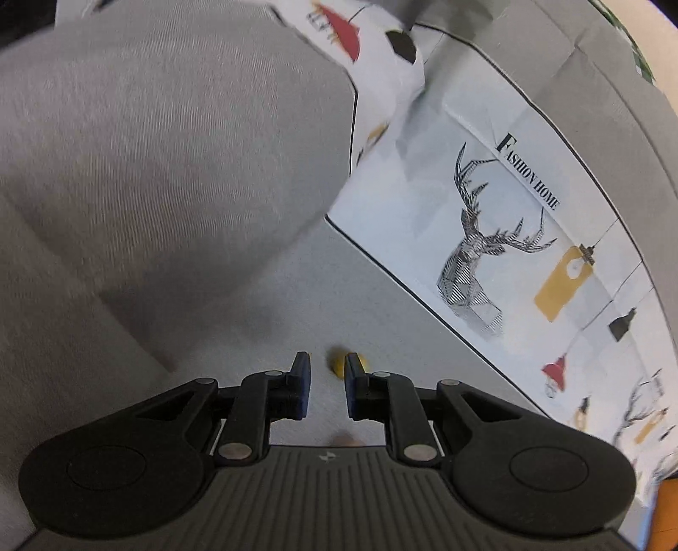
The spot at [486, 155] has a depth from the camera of 337 millimetres.
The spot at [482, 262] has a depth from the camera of 378 millimetres.
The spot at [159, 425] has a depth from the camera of 64 millimetres.
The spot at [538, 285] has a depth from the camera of 379 millimetres.
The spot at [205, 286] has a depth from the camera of 150 millimetres.
